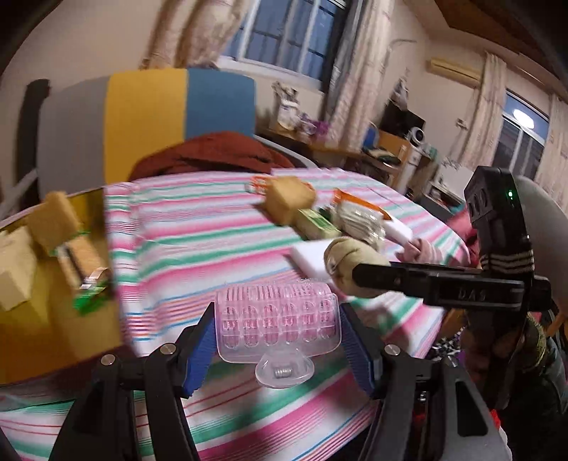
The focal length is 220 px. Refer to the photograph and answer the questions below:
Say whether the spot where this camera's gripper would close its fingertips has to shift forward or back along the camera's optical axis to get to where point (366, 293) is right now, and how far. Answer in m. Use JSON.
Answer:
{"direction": "forward", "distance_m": 0.047}

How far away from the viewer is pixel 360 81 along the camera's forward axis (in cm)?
128.5

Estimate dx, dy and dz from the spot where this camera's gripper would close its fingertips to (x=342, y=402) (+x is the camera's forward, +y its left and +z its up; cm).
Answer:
(1.6, -5.4, -9.7)

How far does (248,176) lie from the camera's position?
51.3 cm

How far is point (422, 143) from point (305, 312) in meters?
2.817

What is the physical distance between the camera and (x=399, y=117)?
191.5 cm

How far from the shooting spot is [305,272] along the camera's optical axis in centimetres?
26.3

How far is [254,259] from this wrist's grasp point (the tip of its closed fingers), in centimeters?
14.8

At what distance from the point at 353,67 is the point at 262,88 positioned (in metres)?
0.783

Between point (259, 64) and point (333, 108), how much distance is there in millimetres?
690

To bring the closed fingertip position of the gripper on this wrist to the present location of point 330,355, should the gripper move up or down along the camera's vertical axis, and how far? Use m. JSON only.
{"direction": "down", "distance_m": 0.066}

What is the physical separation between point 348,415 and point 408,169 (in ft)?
8.085

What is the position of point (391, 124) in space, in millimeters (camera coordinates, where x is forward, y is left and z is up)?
(1980, -1281, 1415)

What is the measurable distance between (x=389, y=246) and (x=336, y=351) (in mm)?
266

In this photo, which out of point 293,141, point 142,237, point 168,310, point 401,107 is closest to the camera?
point 168,310

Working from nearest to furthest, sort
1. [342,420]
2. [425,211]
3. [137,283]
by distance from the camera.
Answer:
1. [342,420]
2. [137,283]
3. [425,211]

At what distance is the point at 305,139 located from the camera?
1.194 metres

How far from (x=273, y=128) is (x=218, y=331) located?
141.1 centimetres

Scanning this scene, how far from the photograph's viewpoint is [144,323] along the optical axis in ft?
0.558

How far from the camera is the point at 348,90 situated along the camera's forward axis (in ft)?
4.393

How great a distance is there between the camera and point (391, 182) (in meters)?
1.950

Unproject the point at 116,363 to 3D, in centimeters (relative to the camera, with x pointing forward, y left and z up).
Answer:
(5.6, 6.1, -4.3)

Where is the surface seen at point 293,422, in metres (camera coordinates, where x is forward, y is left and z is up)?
(0.128, -0.011, -0.134)

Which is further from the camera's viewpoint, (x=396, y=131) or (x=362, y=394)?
(x=396, y=131)

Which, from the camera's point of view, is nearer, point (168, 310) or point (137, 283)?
point (168, 310)

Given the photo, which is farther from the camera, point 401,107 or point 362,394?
point 401,107

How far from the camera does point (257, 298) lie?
0.111 metres
